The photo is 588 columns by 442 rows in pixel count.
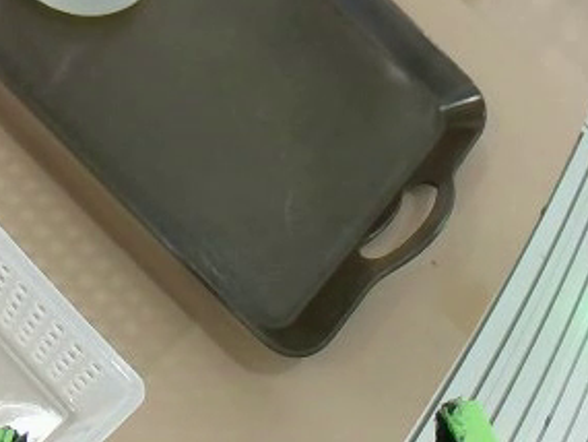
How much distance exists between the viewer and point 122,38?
455mm

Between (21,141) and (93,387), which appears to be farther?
(21,141)

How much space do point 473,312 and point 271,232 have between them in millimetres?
160

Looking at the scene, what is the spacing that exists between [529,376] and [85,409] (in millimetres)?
500

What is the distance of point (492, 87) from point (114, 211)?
13.91 inches

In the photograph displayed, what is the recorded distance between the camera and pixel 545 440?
0.69m

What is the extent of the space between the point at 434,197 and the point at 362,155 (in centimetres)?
5.7

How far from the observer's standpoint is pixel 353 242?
1.566ft

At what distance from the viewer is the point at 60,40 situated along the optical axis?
43.4 centimetres

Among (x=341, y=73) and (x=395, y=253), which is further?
(x=341, y=73)

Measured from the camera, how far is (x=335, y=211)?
1.574 ft

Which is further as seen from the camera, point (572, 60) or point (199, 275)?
point (572, 60)

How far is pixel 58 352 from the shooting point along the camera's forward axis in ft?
1.06

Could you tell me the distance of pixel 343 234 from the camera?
18.73 inches

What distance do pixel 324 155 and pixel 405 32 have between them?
13.3 cm

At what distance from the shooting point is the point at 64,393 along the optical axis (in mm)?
352

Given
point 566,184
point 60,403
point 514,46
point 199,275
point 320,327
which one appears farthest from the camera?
point 566,184

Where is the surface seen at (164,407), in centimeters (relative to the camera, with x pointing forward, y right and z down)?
(38.4, -6.8, 9.9)

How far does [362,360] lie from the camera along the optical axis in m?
0.45

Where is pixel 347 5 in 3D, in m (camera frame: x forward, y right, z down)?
(0.555, 0.043, -0.164)

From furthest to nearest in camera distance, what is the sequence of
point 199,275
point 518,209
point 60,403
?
point 518,209 → point 199,275 → point 60,403

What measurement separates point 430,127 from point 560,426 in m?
0.36

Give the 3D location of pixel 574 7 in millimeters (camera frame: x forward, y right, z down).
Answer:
(745, 305, -226)
